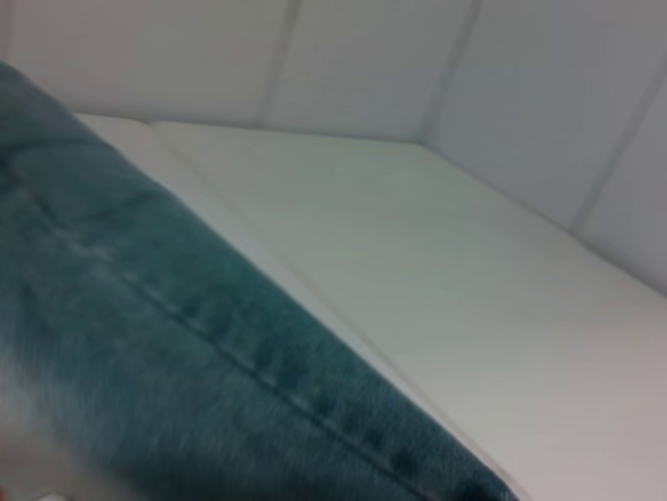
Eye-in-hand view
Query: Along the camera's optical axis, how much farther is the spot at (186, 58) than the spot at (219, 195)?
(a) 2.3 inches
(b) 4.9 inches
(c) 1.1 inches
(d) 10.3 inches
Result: b
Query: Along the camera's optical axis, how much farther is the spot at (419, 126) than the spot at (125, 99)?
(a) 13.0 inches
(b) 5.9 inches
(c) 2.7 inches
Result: a
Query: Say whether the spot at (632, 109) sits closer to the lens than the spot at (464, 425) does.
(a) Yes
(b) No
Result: b
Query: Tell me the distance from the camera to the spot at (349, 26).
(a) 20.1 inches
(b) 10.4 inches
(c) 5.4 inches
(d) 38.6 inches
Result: d
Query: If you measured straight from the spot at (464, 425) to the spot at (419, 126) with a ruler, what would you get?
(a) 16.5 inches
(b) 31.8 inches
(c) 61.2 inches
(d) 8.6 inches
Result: b
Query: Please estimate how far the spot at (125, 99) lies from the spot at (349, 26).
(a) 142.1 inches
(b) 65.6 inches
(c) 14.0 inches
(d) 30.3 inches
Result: c
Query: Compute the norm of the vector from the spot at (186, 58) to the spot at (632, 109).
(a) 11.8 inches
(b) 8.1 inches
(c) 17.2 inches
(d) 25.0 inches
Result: d
